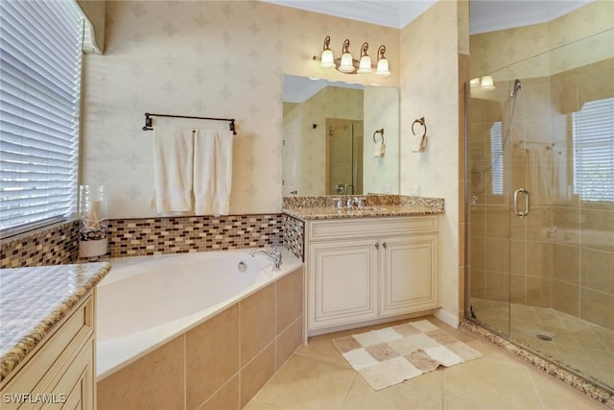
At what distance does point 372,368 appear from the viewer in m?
1.74

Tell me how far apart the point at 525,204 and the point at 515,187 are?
0.50 feet

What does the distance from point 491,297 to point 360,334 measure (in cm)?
109

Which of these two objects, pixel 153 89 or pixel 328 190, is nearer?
pixel 153 89

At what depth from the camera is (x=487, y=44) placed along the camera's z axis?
2779mm

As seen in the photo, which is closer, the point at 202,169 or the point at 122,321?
the point at 122,321

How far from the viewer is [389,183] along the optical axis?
9.27ft

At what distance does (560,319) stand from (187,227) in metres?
2.86

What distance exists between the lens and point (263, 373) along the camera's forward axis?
62.9 inches

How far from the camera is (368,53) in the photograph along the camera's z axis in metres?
2.73

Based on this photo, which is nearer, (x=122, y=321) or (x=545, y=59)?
(x=122, y=321)

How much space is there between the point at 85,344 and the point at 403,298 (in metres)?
2.02

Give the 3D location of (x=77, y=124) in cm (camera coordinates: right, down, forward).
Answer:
(-153, -53, 199)

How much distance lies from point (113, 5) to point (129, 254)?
5.72ft

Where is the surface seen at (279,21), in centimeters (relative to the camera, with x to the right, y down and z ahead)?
(-22, -150, 245)

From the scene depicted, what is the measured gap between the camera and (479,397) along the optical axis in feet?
4.99

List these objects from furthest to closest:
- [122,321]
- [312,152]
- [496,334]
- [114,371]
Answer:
[312,152] > [496,334] > [122,321] > [114,371]

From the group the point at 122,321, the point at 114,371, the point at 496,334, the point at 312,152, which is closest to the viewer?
the point at 114,371

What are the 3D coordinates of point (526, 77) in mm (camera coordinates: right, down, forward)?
(1684, -980, 2303)

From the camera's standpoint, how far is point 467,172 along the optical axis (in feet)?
7.37

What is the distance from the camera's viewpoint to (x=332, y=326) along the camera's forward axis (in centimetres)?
212

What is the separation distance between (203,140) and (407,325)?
2.04 metres

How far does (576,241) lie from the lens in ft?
7.23
